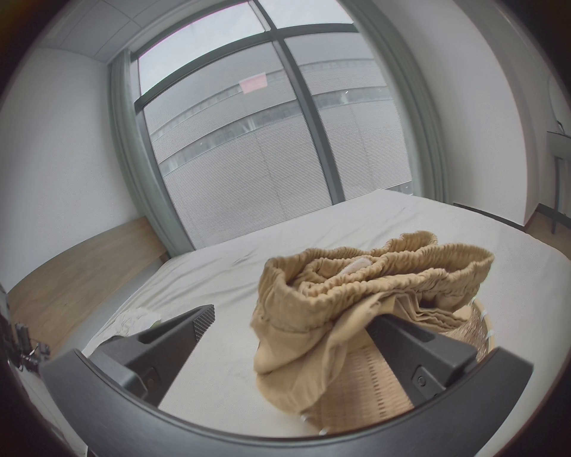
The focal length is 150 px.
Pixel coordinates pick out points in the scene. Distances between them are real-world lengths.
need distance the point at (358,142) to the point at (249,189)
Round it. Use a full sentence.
From the point at (358,142) to the point at (249,189) it is 0.9 meters.
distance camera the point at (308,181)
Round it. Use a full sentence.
From the viewpoint of this photo, the point at (308,181) is 1.2 meters away.
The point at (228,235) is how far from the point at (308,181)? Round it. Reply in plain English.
Straight-line distance, the point at (308,181) to the point at (228,235): 0.8 meters.
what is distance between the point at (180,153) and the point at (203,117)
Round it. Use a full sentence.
A straight line from the point at (180,153) to the point at (203,117) would be 0.4 meters long.
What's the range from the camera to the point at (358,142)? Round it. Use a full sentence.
The distance from the camera to the point at (358,142) is 1.0 meters.
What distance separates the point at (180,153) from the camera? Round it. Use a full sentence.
In camera coordinates, the point at (180,153) has a depth of 1.1 meters.
